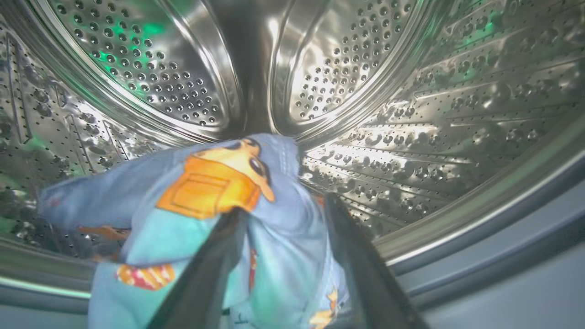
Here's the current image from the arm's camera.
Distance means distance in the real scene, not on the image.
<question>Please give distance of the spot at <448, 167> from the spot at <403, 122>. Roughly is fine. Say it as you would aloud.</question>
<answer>nine centimetres</answer>
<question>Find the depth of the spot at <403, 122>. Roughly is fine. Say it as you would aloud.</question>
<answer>thirty-two centimetres</answer>
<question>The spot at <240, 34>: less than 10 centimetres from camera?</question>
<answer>no</answer>
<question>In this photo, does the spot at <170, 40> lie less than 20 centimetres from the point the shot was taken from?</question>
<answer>no</answer>
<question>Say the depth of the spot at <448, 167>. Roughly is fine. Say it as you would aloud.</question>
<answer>twenty-five centimetres</answer>
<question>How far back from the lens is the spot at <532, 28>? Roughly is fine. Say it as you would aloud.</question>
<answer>twenty centimetres</answer>
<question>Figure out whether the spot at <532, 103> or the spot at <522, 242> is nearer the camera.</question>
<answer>the spot at <522, 242></answer>
